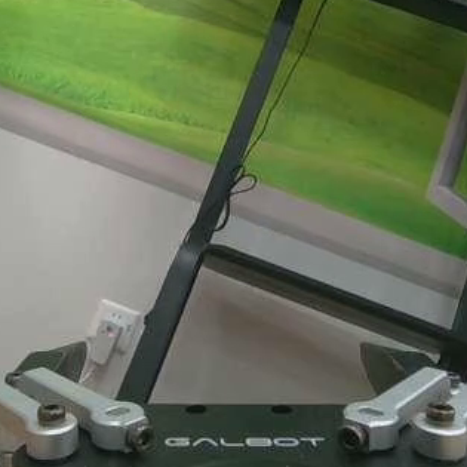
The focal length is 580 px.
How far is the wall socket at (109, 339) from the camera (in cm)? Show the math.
Real size ≈ 12.2 cm
Edges: (100, 363), (122, 305)
Size in the image = √((122 − 100)² + (363 − 305)²) = 62 px
Depth = focal length × real size ÷ size in the image = 580 × 12.2 ÷ 62 = 114.1 cm
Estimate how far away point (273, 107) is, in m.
1.25
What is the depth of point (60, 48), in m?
1.26
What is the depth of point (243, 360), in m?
1.17
